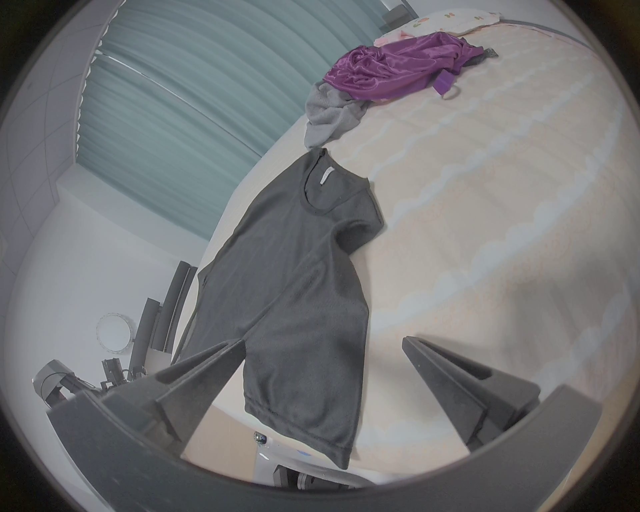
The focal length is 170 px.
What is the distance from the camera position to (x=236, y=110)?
111.0 centimetres

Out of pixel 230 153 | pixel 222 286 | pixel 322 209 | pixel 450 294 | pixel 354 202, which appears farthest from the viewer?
pixel 230 153

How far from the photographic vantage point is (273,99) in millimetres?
1100

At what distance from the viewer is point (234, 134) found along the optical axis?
4.190 ft

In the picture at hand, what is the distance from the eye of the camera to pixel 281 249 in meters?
0.246

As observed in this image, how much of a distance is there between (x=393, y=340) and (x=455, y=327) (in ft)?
0.131

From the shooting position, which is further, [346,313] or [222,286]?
[222,286]

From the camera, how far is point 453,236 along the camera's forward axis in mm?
100

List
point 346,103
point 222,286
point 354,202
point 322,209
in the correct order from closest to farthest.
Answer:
point 354,202 < point 322,209 < point 346,103 < point 222,286

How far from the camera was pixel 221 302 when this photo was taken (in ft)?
1.078

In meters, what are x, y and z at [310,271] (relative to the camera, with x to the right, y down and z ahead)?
(-0.009, 0.017, 0.179)

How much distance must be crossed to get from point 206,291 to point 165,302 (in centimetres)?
196.9

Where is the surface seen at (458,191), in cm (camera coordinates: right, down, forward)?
(11.0, -5.0, 10.7)

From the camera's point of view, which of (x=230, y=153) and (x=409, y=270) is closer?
(x=409, y=270)

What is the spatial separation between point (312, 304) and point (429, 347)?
0.348 feet

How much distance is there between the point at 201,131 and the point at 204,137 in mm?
64

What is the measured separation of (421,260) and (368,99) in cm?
34.3

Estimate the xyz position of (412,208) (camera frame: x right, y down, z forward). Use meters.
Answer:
(0.081, -0.040, 0.135)

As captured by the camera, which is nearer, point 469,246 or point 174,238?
point 469,246

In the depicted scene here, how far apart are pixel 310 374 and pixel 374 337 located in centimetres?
5.9

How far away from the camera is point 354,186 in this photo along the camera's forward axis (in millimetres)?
189

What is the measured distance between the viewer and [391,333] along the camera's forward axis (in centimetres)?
10.5

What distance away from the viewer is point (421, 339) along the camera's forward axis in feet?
0.285
